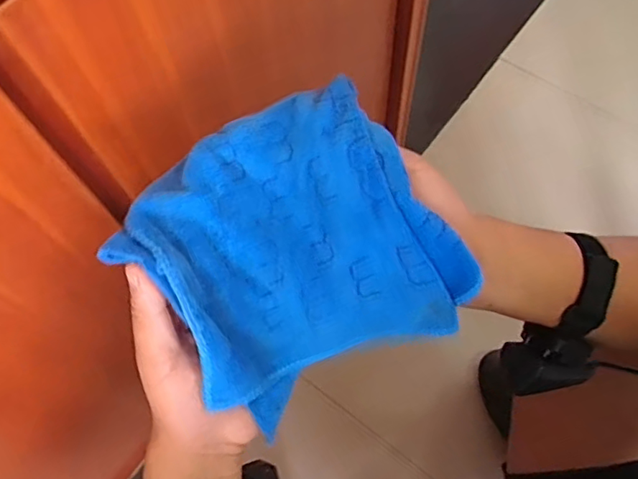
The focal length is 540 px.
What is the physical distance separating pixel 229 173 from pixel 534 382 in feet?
0.793

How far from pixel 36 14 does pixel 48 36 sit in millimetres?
14

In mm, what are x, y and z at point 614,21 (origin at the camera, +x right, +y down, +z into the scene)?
(607, -446, 1119)

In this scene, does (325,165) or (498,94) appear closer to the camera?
(325,165)

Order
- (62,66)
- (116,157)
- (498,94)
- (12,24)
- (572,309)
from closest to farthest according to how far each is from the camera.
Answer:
1. (12,24)
2. (62,66)
3. (572,309)
4. (116,157)
5. (498,94)

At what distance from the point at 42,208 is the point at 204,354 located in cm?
16.3

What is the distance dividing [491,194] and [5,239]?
1070mm

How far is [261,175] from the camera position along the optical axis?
34.0 centimetres

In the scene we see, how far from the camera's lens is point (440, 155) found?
1.244 m

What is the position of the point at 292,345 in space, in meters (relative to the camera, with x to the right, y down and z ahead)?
(-0.017, 0.069, 0.355)

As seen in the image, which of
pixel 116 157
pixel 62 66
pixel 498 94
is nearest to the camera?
pixel 62 66

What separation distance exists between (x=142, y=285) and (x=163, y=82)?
0.551 ft

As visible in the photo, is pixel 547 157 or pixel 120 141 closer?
pixel 120 141

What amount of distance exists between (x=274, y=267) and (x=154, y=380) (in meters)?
0.094

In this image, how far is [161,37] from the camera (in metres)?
0.368

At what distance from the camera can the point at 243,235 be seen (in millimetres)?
333

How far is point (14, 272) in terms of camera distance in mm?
381

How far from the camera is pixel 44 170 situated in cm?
34.8

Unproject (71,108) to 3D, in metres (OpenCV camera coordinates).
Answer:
(-0.154, -0.081, 0.339)

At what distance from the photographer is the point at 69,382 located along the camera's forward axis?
0.537 metres

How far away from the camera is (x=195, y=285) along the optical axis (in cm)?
31.8

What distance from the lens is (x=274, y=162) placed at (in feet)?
1.114

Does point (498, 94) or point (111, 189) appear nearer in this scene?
point (111, 189)
